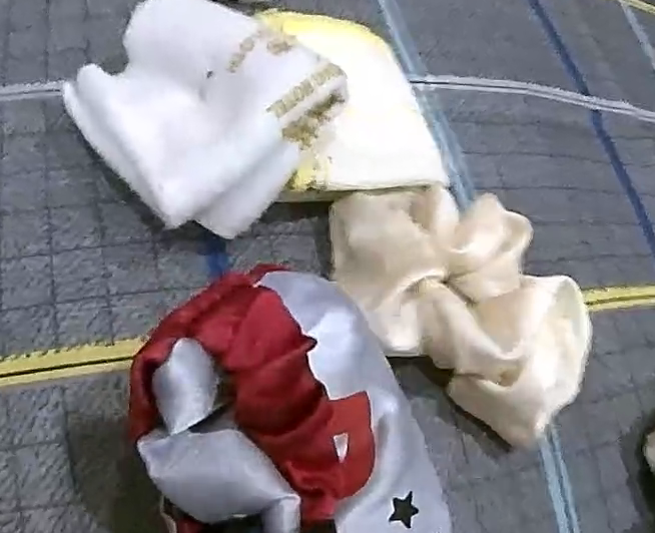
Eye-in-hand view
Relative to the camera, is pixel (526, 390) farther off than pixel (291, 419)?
yes

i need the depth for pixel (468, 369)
17.4 cm

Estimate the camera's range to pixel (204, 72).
17.5 cm

